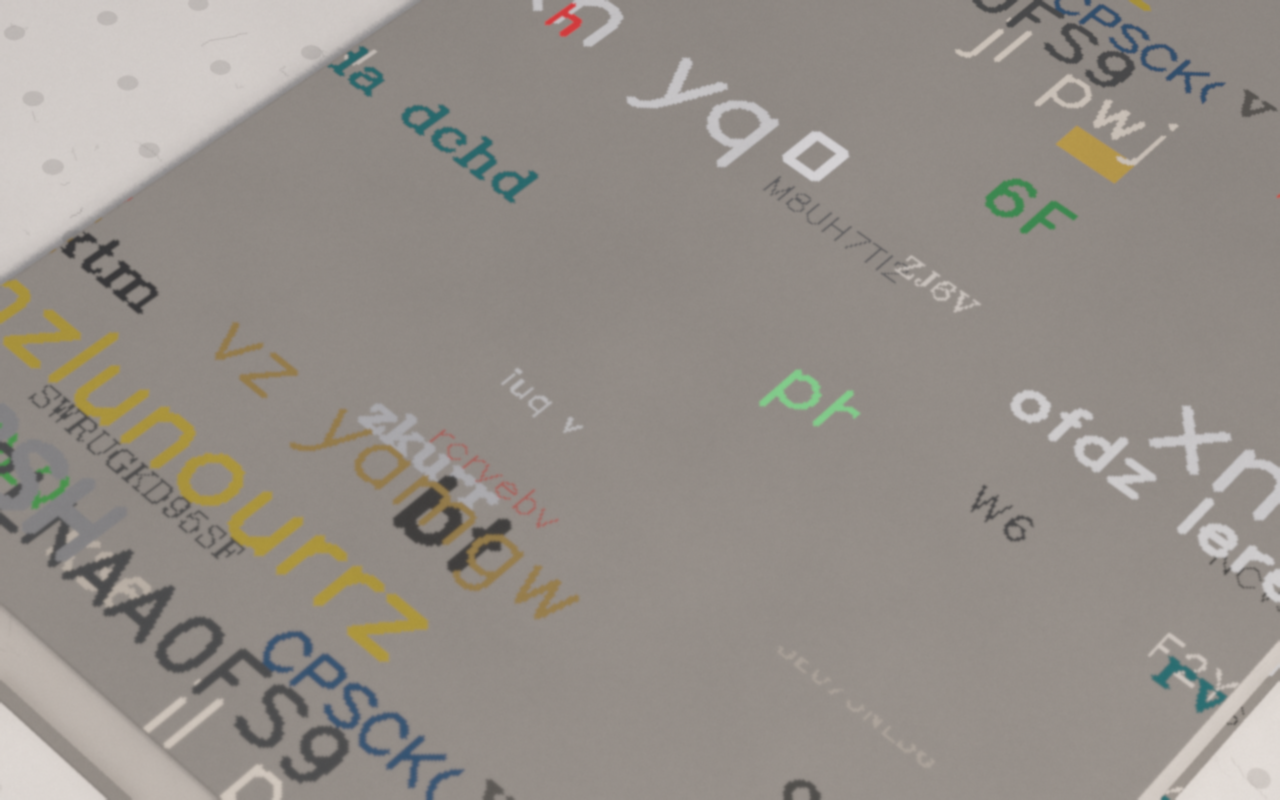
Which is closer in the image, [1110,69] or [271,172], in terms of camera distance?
[271,172]

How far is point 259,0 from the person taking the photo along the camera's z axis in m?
0.444

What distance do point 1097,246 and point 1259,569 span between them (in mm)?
58

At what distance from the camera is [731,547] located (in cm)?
35.1

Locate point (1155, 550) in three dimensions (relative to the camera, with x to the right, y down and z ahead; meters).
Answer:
(0.069, 0.020, 0.358)

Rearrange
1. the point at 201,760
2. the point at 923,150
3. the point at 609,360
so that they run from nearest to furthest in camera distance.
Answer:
the point at 201,760
the point at 609,360
the point at 923,150

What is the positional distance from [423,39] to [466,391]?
6.7 centimetres

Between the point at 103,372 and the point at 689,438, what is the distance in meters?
0.079

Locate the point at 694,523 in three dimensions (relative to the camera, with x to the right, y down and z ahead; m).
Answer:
(0.007, 0.016, 0.353)

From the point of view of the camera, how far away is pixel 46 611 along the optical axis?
13.13 inches

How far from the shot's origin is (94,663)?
33.0cm

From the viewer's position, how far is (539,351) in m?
0.368

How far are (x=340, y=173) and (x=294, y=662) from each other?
3.26 inches

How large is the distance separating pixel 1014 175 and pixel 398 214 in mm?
92

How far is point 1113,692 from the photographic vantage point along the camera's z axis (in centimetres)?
34.3

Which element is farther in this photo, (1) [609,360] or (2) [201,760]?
(1) [609,360]

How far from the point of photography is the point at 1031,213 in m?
0.394

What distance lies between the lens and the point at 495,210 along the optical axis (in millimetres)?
383

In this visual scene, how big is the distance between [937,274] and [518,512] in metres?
0.075

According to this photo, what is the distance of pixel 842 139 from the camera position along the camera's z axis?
1.308ft

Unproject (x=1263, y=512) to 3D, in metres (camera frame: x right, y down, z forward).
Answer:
(0.085, 0.015, 0.364)

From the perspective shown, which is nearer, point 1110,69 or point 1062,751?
point 1062,751

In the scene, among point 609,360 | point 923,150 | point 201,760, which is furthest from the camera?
point 923,150
